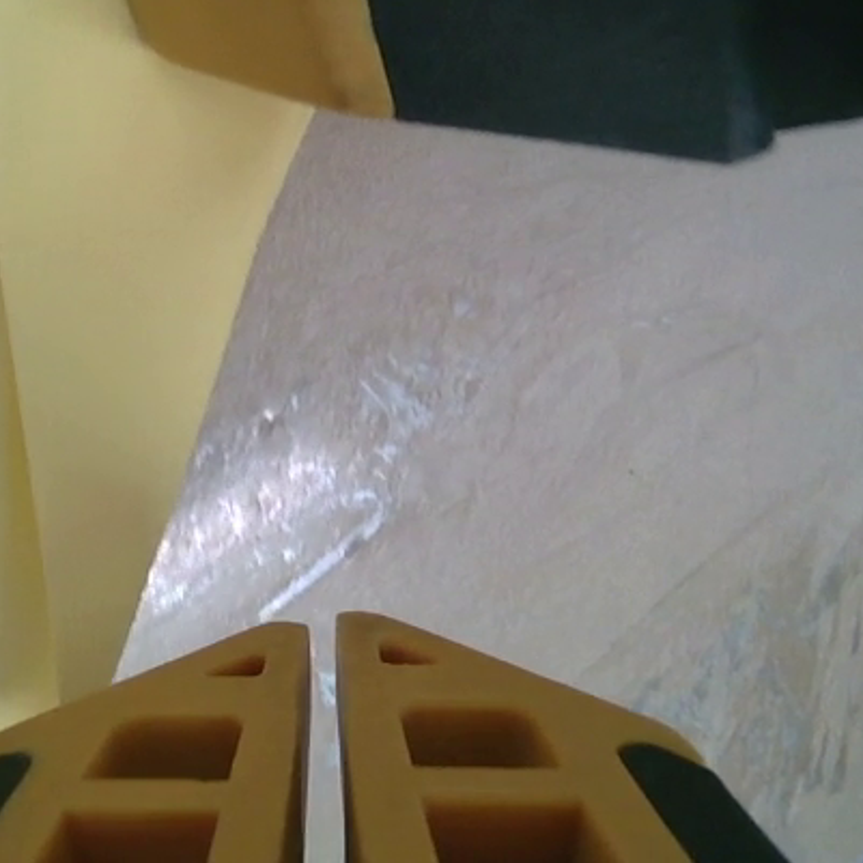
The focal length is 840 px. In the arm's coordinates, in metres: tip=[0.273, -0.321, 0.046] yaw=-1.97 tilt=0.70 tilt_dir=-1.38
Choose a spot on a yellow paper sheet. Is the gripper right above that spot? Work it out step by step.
Yellow paper sheet: at (138, 168)
Spot straight below the gripper: (198, 573)
Error right in the picture ≈ -0.009 m
Error up in the picture ≈ 0.056 m
Picture right, in the arm's axes = (cos(yaw), sin(yaw)) = (cos(-1.97), sin(-1.97)) = (-0.389, -0.921)
Picture up, in the arm's axes = (-sin(yaw), cos(yaw)) = (0.921, -0.389)
Move = error right * picture right + error up * picture up = -0.009 * (-0.389, -0.921) + 0.056 * (0.921, -0.389) = (0.055, -0.013) m
Goal = tip + move = (0.273, -0.321) + (0.055, -0.013) = (0.328, -0.334) m
Distance to move = sqrt(0.055^2 + (-0.013)^2) = 0.057 m
Lined up (within 0.02 m)? 0.057 >= 0.02, so no
